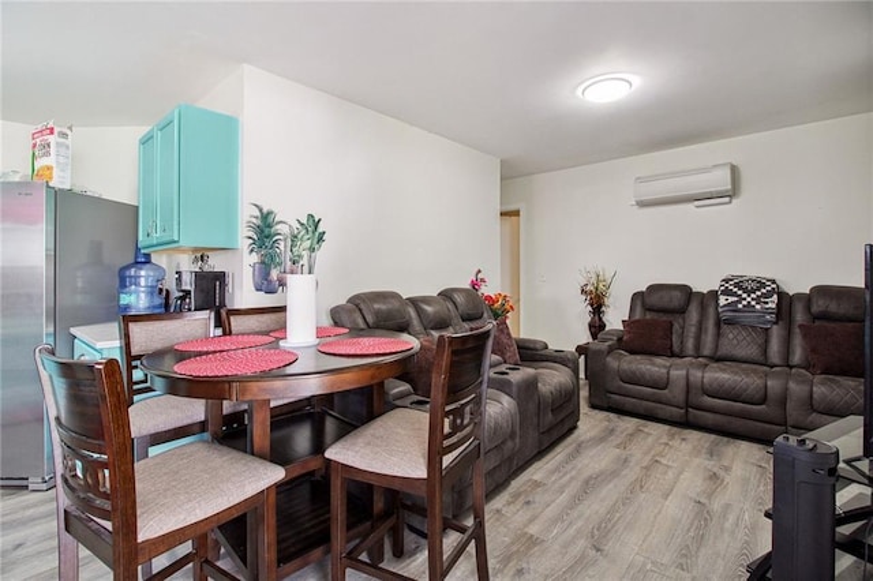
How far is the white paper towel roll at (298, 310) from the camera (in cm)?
175.5
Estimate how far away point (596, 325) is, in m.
4.488
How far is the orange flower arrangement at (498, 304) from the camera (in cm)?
379.7
